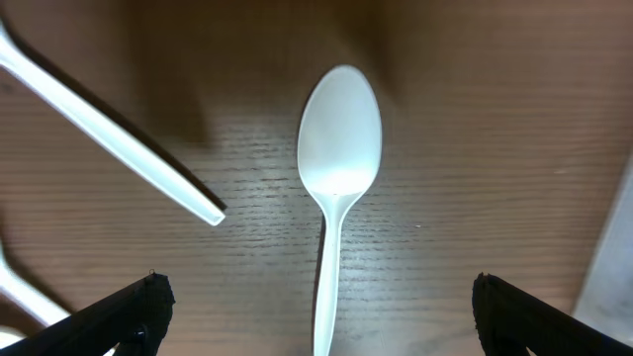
The point at 579,66 — depth (inches)? Tell me briefly. Answer: It's about 5.6 inches away.
need distance the point at 112,271 to the point at 301,37
In inches, please. Tell me briefly. Answer: approx 5.7 inches
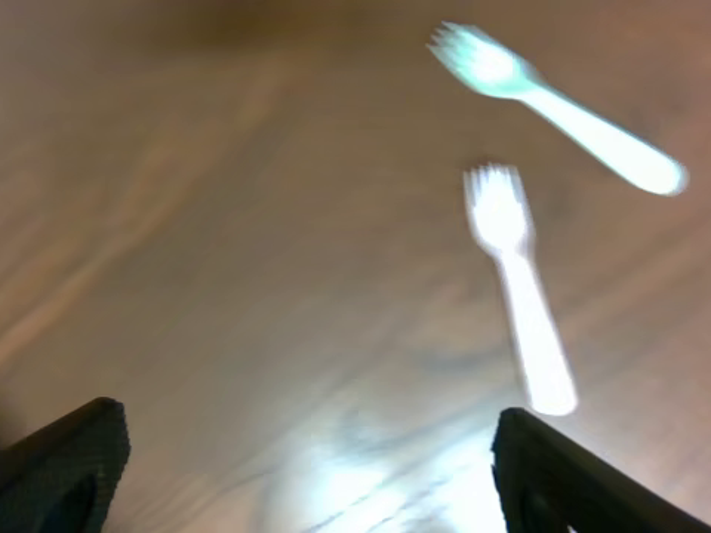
The point at 643,101 — depth (inches)? Tell me briefly. Answer: It's about 11.9 inches away.
need distance the point at 682,138 to the point at 613,68
In inches, please. Tell me briefly. Answer: approx 2.3 inches
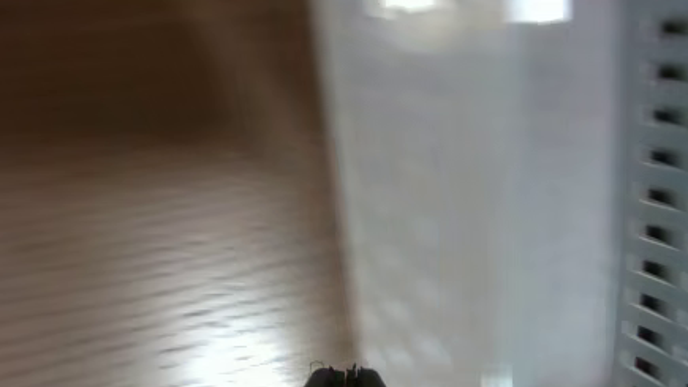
The point at 400,357 — depth (inches)? Tell me briefly. Answer: It's about 6.7 inches away.
need distance the point at 397,49 to the point at 500,13
In inches, please. Tell me briefly. Answer: approx 1.4 inches
